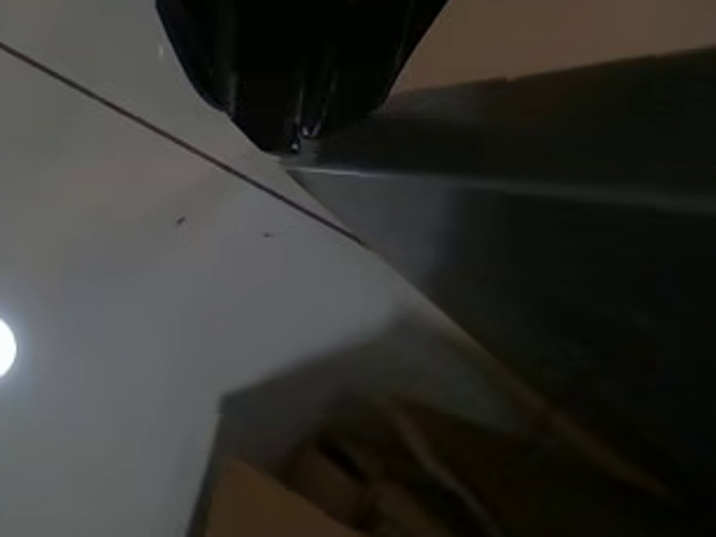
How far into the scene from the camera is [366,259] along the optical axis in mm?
625

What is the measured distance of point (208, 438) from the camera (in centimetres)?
59.7

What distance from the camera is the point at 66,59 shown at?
22.16 inches

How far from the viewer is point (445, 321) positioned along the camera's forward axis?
2.094 feet

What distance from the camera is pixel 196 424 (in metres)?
0.595

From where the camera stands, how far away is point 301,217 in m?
0.615
